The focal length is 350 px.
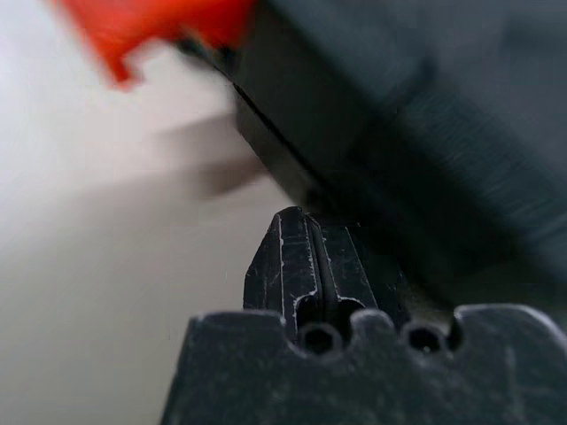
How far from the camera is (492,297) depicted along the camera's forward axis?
0.216 ft

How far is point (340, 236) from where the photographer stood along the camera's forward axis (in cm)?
7.4

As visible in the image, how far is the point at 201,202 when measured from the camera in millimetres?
102

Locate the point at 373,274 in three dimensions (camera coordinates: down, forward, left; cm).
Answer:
(1.2, 6.6, -1.8)

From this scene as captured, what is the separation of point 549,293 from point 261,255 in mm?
51

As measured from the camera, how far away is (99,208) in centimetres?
9.7

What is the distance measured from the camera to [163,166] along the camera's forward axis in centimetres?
10.3

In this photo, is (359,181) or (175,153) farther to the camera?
(175,153)

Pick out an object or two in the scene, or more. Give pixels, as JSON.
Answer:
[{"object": "latch", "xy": [159, 27]}]

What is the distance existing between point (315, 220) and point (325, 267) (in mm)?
18

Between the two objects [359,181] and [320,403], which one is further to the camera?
[359,181]

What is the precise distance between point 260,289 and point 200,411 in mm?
25

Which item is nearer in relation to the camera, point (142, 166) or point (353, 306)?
point (353, 306)

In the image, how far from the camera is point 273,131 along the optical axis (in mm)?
92

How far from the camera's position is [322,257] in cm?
6.9

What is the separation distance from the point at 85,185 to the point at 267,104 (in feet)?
0.187

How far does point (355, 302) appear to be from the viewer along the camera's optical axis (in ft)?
0.197

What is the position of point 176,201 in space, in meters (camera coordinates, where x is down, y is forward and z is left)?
(-0.003, 0.100, 0.030)
